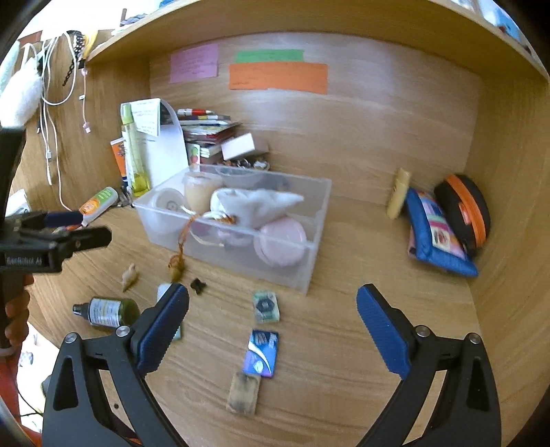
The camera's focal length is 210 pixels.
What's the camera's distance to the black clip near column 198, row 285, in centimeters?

23 cm

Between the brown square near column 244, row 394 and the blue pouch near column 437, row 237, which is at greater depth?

the blue pouch

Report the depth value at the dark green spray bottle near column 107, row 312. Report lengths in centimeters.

15 cm

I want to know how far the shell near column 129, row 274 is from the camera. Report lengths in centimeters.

23 cm

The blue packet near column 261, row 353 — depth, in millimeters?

172 mm

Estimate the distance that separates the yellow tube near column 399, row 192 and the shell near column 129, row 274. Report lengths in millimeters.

453 mm

